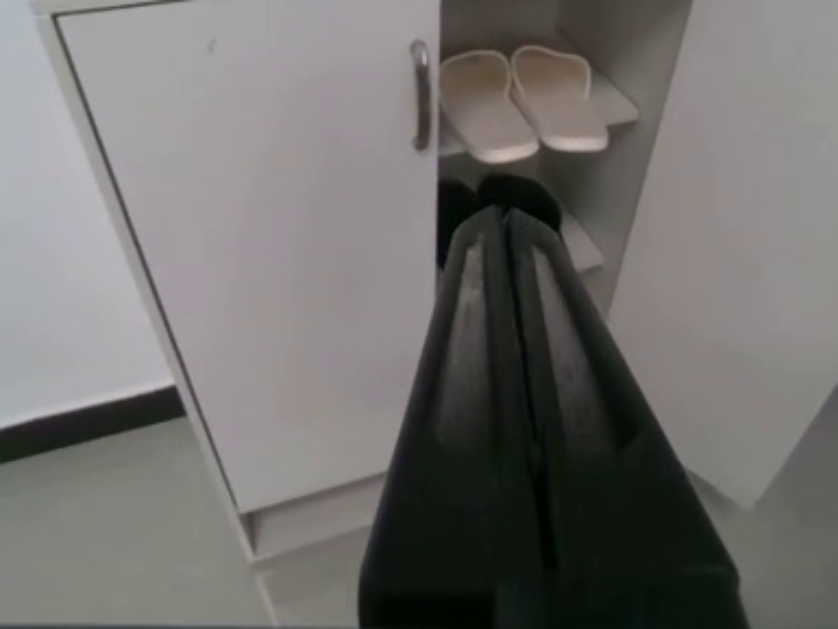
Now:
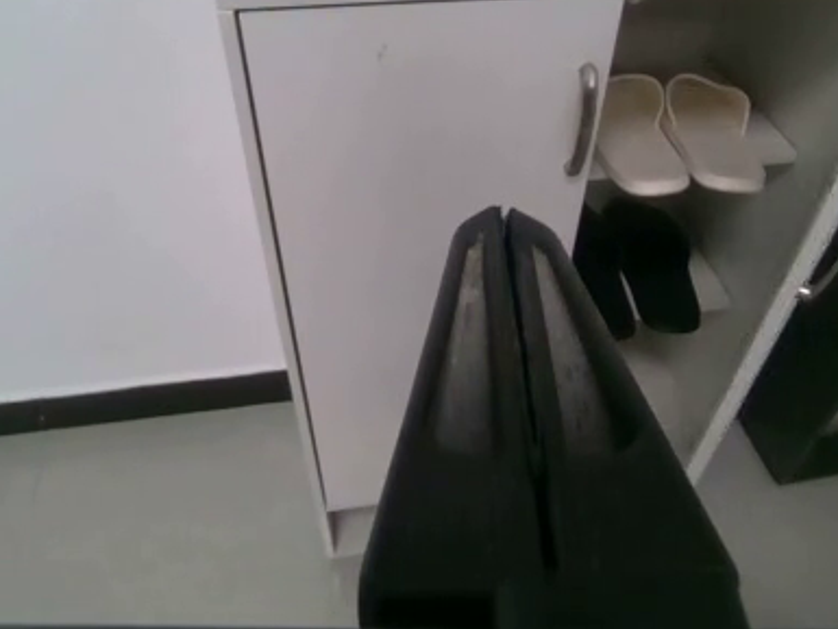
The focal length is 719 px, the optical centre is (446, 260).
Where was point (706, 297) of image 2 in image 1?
[579, 255]
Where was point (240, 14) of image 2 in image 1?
[58, 18]
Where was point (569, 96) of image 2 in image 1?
[404, 75]
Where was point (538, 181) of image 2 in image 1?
[395, 160]
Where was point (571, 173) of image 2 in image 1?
[419, 147]
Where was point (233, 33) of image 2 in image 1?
[54, 38]
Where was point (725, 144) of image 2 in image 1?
[569, 108]
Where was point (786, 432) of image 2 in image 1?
hidden
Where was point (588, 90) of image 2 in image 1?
[421, 66]
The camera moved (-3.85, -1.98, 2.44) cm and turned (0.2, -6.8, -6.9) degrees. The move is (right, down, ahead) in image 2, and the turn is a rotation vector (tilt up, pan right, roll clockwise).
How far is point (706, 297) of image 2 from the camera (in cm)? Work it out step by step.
In image 1: (579, 255)
Lens distortion: small
With the camera's turn undone = (579, 255) rotated by (-0.2, 6.8, 6.9) degrees = (669, 279)
Disparity in x = 669 - 706 = -37 px
Pixels from centre = 669 - 446 = 223 px
Depth = (focal length * move right - pixels from centre * move ahead) / disparity = (719 * (-3.85) - 223 * 2.44) / (-37) = (-2768.15 - 544.12) / (-37) = -3312.27 / (-37) = 89.5 cm
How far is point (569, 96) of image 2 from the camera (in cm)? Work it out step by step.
In image 1: (404, 75)
Lens distortion: small
With the camera's turn undone = (404, 75) rotated by (-0.2, 6.8, 6.9) degrees = (512, 79)
Disparity in x = 512 - 569 = -57 px
Pixels from centre = 512 - 446 = 66 px
Depth = (focal length * move right - pixels from centre * move ahead) / disparity = (719 * (-3.85) - 66 * 2.44) / (-57) = (-2768.15 - 161.04) / (-57) = -2929.19 / (-57) = 51.4 cm
